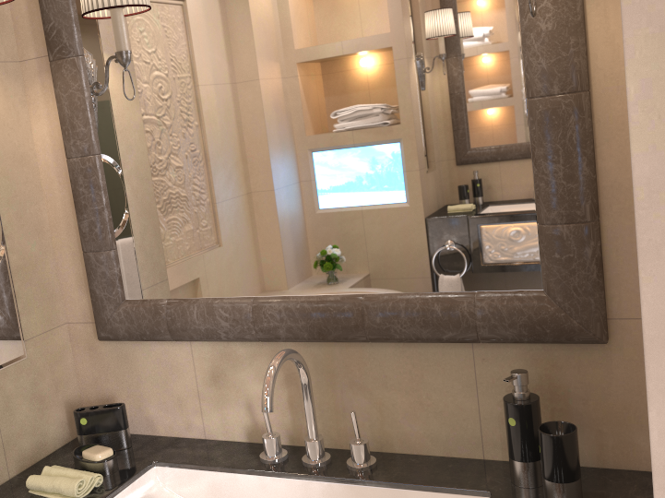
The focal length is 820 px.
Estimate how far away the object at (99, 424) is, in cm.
191.8
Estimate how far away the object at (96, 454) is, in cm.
180.7
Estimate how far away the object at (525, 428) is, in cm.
147.3
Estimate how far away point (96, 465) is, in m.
1.81
